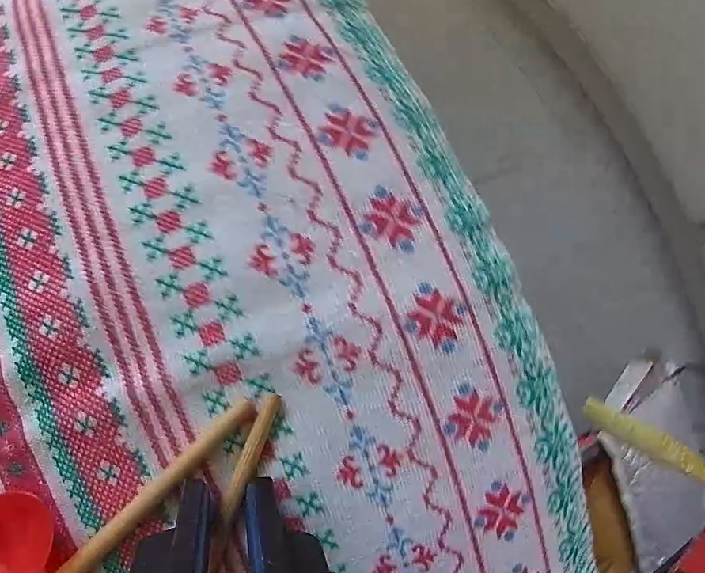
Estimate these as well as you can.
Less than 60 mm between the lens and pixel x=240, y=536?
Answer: nope
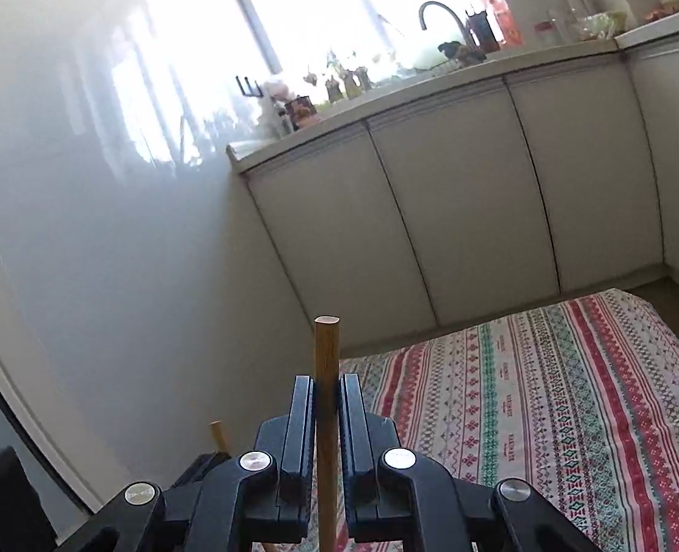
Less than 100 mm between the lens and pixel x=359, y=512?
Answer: yep
